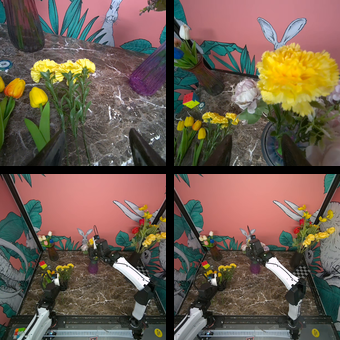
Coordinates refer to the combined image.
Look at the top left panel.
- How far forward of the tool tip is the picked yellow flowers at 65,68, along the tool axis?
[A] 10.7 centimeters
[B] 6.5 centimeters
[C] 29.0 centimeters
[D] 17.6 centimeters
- D
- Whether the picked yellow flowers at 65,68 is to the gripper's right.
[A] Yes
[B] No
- B
